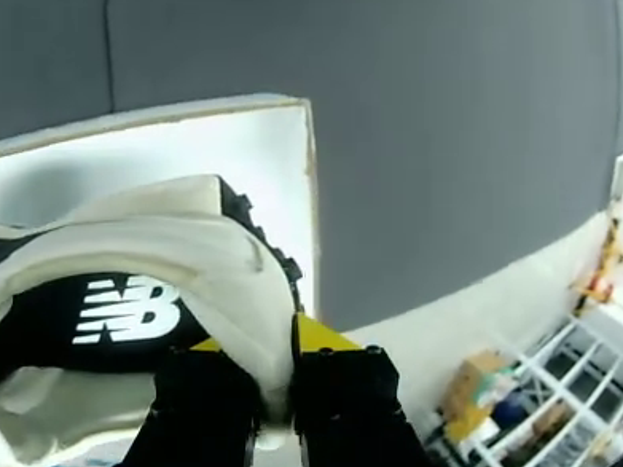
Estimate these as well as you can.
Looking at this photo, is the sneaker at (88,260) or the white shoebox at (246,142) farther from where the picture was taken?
That would be the white shoebox.
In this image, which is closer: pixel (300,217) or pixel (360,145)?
Should be pixel (300,217).
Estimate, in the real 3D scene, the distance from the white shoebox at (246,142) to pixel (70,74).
Straight line: 18.9 centimetres.
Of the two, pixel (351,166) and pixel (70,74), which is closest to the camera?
Looks like pixel (70,74).
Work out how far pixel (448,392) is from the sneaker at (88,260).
298.1 centimetres
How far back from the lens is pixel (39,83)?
20.9 centimetres from the camera.
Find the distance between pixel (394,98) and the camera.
About 35.2 centimetres.
